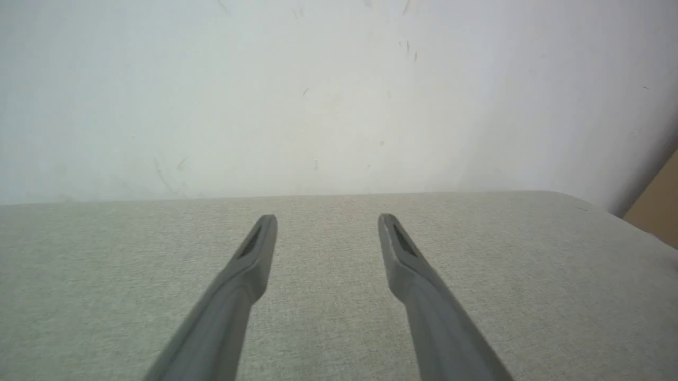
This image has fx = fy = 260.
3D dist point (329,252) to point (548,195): 0.472 m
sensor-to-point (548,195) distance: 0.487 m
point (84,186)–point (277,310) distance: 0.444 m
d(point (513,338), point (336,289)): 0.137 m
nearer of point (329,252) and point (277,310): point (277,310)
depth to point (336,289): 0.213 m
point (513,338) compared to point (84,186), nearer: point (513,338)
